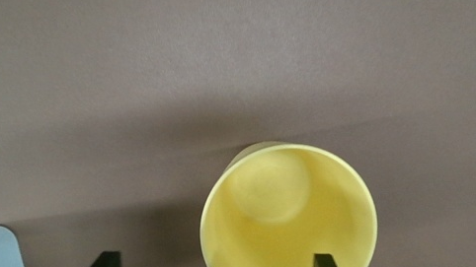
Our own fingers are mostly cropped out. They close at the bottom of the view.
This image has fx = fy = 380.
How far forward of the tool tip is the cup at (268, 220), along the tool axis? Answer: 8.7 cm
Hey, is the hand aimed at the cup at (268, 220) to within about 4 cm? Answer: yes
